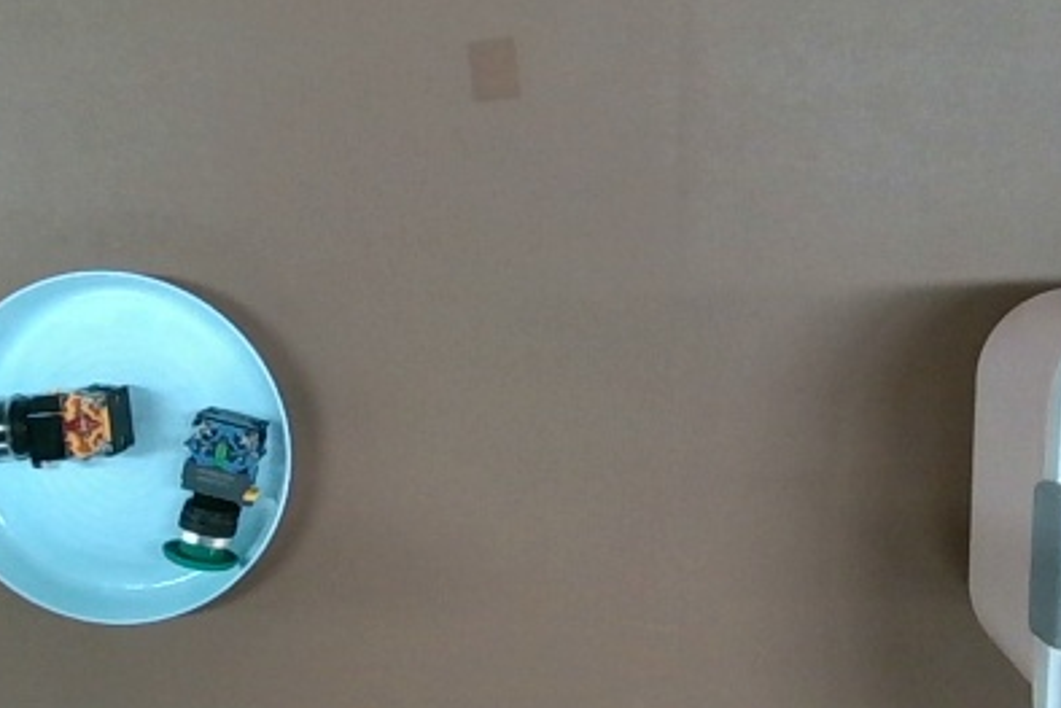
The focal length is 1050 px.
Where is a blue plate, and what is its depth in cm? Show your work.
Location: (71, 534)
Edges: (110, 273), (110, 623)
Size in pixels = 623 - 273 = 350 px
Actual size ≈ 18.3 cm
Distance from the camera = focal length · actual size / size in pixels = 1050 · 18.3 / 350 = 54.9 cm
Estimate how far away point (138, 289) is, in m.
0.531
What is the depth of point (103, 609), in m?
0.548
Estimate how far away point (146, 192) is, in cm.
53.1
